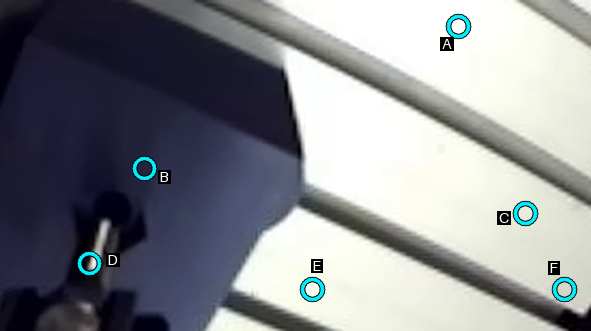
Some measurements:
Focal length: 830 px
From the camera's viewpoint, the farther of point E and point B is point E.
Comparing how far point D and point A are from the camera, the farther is point A.
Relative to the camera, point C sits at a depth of thirty centimetres.
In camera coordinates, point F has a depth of thirty-one centimetres.
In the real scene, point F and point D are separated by twenty centimetres, point to point.
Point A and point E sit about eleven centimetres from each other.
